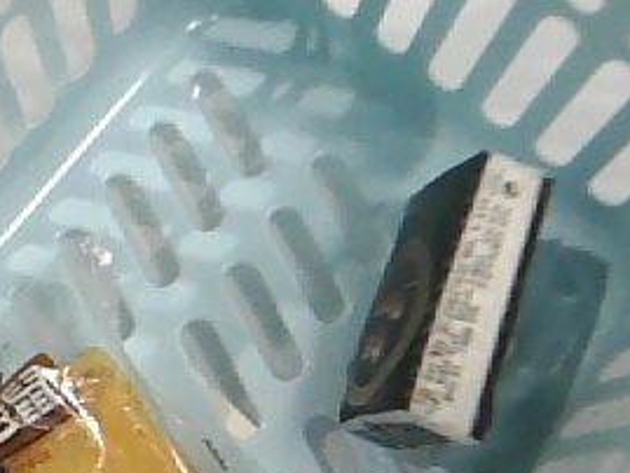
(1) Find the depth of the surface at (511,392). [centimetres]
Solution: 33.8 centimetres
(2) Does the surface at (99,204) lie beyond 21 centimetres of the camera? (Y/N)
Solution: Y
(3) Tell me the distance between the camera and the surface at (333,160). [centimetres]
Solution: 35.8 centimetres
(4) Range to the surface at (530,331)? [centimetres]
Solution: 34.4 centimetres
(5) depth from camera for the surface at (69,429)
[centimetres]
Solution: 28.2 centimetres
